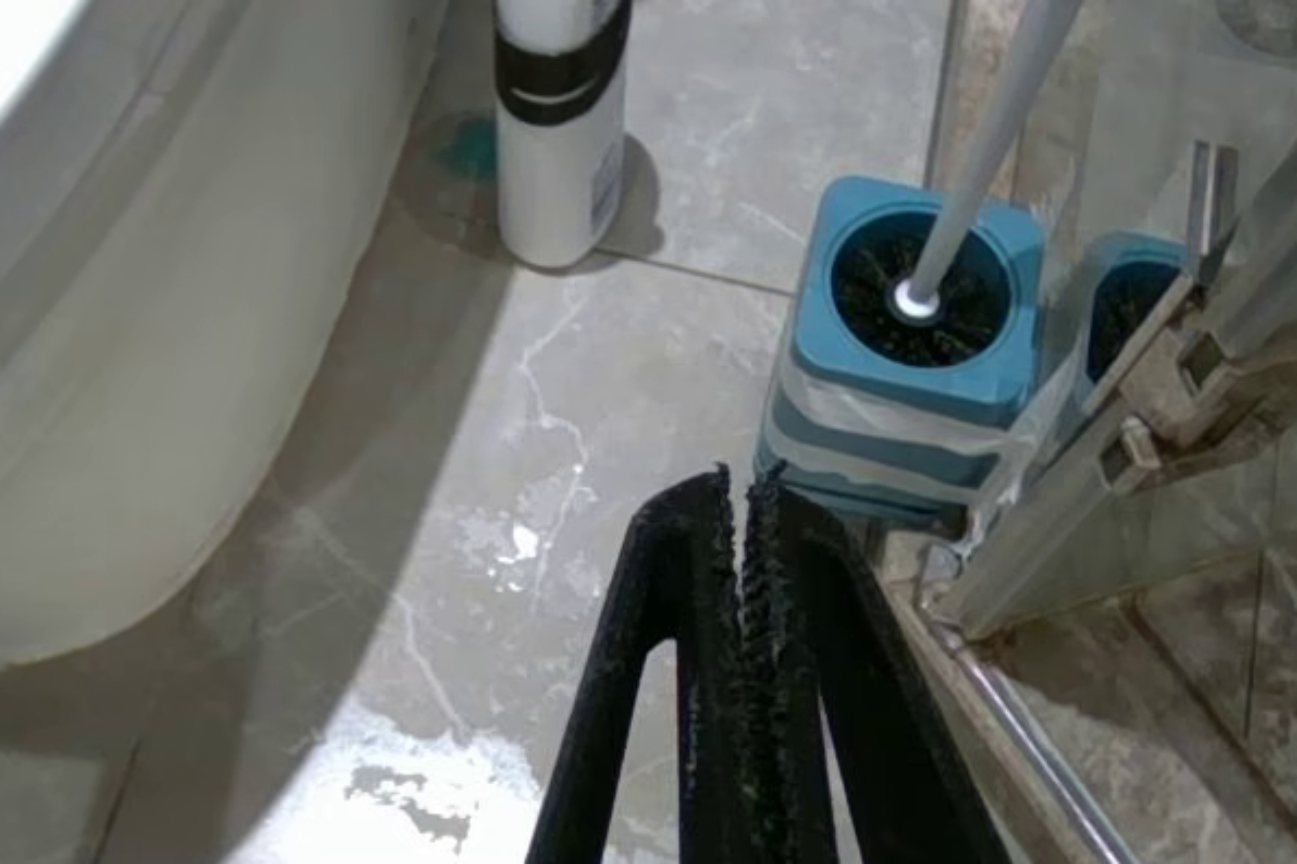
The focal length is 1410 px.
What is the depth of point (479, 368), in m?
0.778
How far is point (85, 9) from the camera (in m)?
0.352
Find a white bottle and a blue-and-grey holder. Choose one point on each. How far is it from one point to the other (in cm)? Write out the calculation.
White bottle: at (560, 51), depth ≈ 63.3 cm
Blue-and-grey holder: at (912, 353), depth ≈ 60.1 cm
Gap across the image ≈ 20.8 cm
Depth gap = 63.3 - 60.1 = 3.2 cm
Distance = √(gap across the image² + depth gap²) = √(20.8² + 3.2²) = 21.0 cm
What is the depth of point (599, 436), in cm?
76.7
